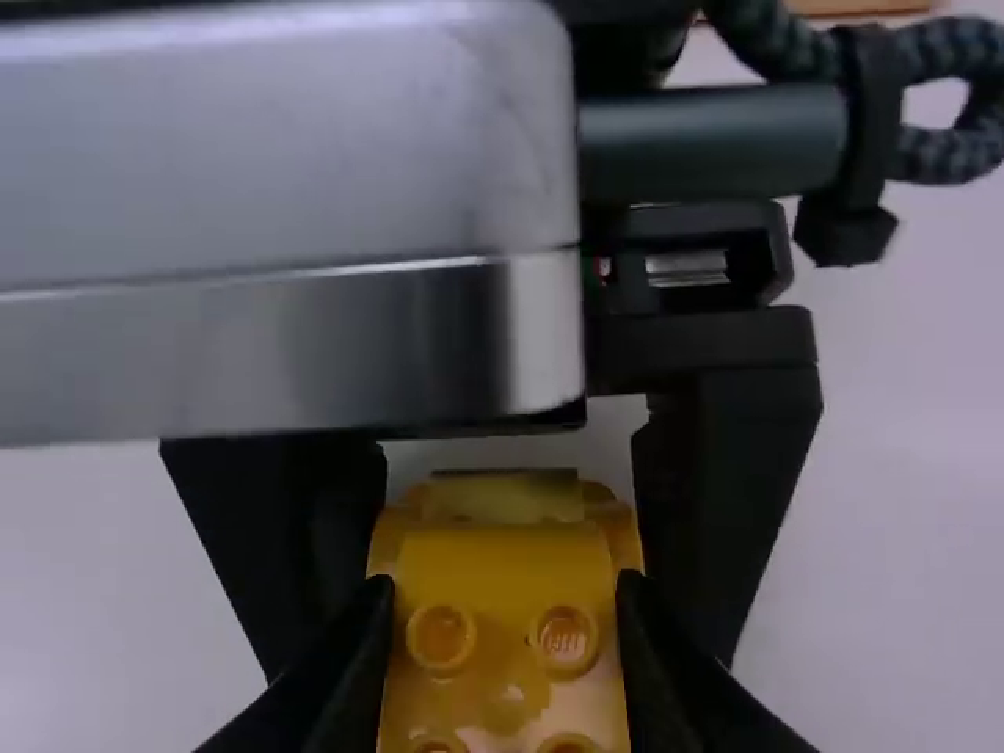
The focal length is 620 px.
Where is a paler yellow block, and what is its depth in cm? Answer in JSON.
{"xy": [504, 563], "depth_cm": 8.7}
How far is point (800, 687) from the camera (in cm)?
12.8
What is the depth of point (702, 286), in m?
0.100
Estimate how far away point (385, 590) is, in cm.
8.4
